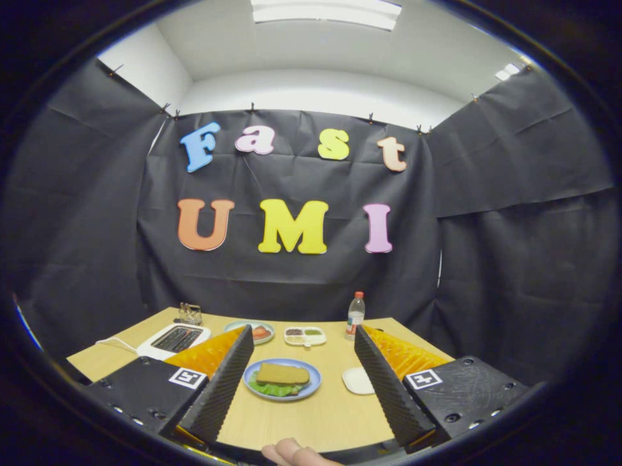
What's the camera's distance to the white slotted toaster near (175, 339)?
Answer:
339 millimetres
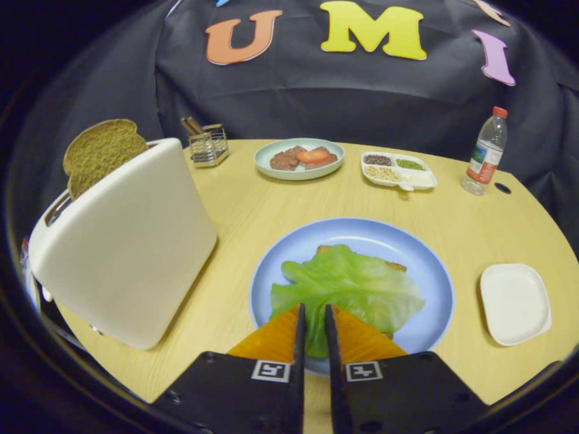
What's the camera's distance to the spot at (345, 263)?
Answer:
186 millimetres
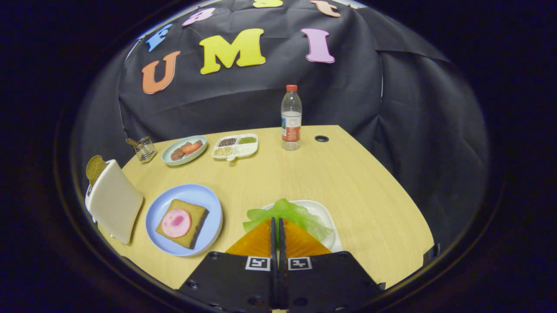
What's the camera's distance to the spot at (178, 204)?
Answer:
208 millimetres
